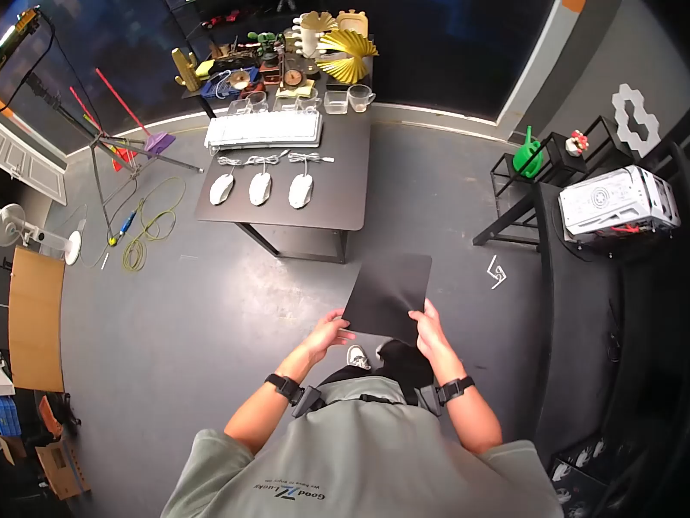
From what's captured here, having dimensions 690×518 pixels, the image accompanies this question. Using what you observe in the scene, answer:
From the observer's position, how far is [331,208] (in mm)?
818

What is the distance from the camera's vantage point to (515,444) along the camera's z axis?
0.273 metres

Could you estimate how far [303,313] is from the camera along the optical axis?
1.486m

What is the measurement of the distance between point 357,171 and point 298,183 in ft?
0.655

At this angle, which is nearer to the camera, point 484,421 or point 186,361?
point 484,421

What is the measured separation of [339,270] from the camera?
1.541 m

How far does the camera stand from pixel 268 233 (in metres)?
1.598

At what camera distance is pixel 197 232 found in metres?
1.554

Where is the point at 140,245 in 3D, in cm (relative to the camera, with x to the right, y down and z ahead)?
(-158.1, -10.6, 160.3)

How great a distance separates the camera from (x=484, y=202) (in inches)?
61.28

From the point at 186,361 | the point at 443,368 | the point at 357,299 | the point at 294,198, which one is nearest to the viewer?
the point at 443,368

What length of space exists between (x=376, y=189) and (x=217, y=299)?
1.204 metres

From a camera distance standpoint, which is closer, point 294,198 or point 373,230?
point 294,198

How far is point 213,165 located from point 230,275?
2.568ft

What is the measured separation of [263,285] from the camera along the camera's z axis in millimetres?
1489

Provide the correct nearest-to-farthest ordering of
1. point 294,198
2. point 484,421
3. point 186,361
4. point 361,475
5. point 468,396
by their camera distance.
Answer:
point 361,475 → point 484,421 → point 468,396 → point 294,198 → point 186,361

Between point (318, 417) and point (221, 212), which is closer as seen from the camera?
point (318, 417)

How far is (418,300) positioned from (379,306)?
0.089m

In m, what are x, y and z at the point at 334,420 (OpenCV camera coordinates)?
(-0.013, 0.252, 0.359)

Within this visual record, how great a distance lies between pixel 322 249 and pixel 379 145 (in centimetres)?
84.3

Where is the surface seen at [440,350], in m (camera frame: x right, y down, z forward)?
(0.186, 0.175, 0.467)

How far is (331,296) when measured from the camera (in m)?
1.503

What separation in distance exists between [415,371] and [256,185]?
732 mm
